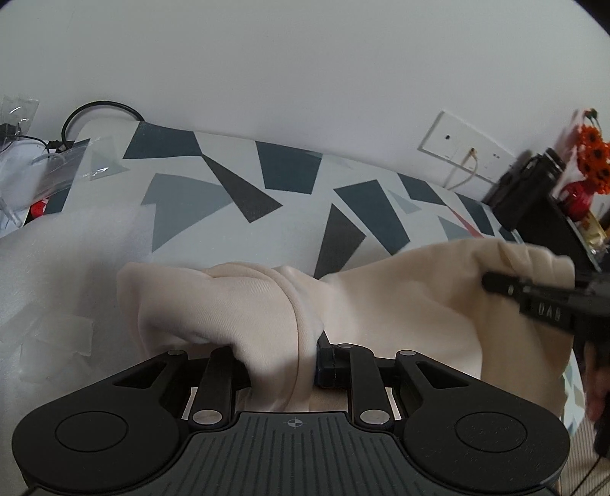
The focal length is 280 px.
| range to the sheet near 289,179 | 15.0 inches. |
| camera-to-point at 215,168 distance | 13.7 inches. |
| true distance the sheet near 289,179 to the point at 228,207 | 4.3 inches. |
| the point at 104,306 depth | 7.9 inches. |
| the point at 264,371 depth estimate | 3.6 inches. |
